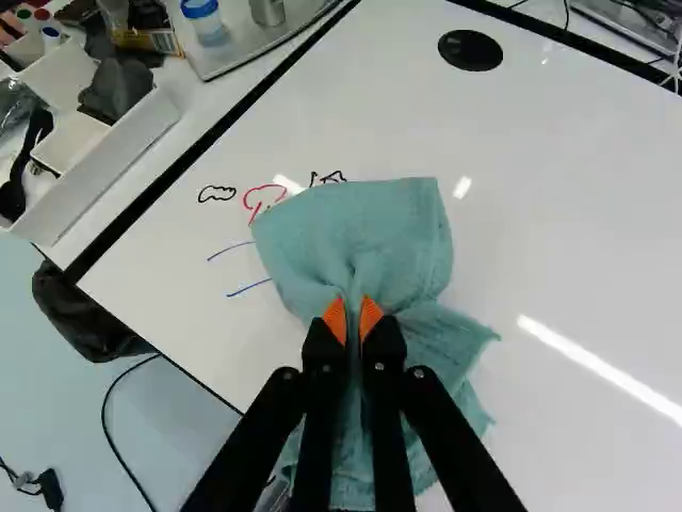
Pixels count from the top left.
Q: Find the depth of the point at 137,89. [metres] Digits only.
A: 0.314
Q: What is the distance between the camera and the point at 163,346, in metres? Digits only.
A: 0.213
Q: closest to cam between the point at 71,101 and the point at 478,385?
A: point at 478,385
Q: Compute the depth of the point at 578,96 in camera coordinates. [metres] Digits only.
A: 0.316
